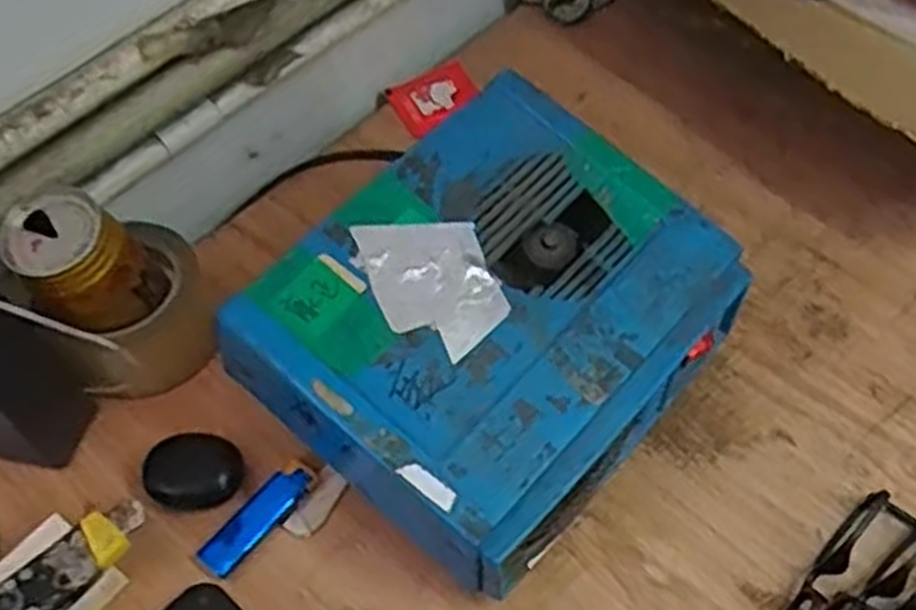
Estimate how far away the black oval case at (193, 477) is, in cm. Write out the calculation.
Edge pixels: (141, 471), (245, 471)
Physical span ~ 6.3 cm
Apparent span = 245 - 141 = 104 px
Focal length ~ 910 px
Depth = focal length * physical span / apparent span = 910 * 6.3 / 104 = 55.1 cm
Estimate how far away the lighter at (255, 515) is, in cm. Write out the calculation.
Edge pixels: (307, 468), (206, 571)
Physical span ~ 8.6 cm
Apparent span = sqrt((307 - 206)**2 + (571 - 468)**2) = 144 px
Depth = focal length * physical span / apparent span = 910 * 8.6 / 144 = 54.3 cm
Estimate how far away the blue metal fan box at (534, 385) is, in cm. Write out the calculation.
Edge pixels: (630, 156), (342, 478)
Physical span ~ 24.6 cm
Apparent span = sqrt((630 - 342)**2 + (478 - 156)**2) = 432 px
Depth = focal length * physical span / apparent span = 910 * 24.6 / 432 = 51.8 cm
